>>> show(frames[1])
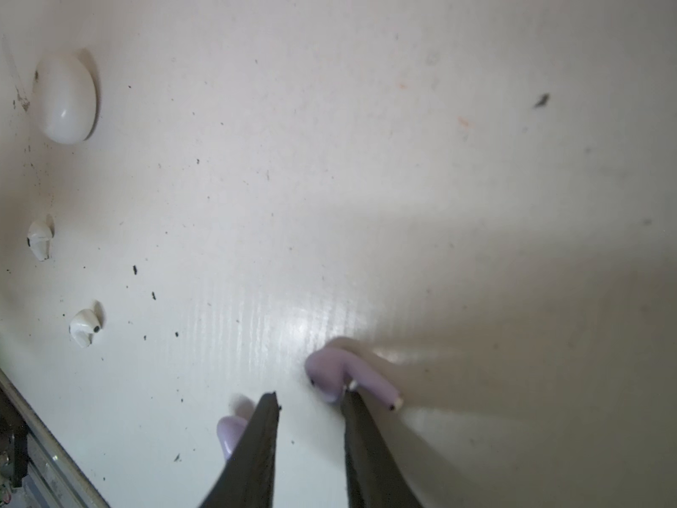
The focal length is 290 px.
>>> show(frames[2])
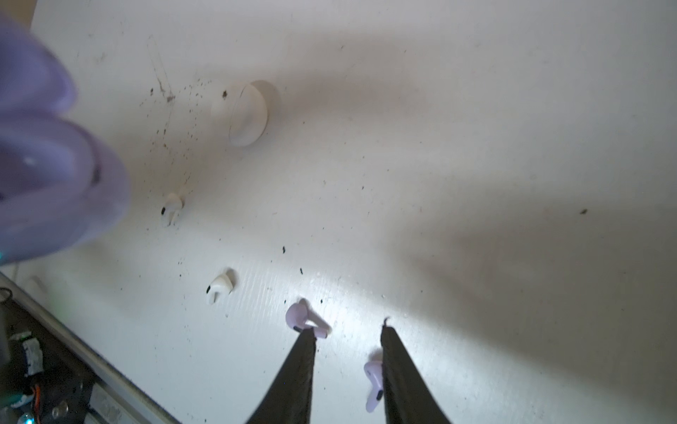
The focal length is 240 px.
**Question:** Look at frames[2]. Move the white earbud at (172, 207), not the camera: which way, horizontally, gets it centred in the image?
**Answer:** Right

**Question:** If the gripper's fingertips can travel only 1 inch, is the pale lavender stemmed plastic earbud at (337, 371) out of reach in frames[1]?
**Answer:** Nope

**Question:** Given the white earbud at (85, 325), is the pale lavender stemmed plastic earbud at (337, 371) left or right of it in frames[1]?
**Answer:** Right

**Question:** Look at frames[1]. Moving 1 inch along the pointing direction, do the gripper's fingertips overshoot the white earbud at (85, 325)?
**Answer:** Nope

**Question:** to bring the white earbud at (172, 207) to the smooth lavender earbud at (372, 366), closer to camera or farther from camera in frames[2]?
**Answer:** Closer

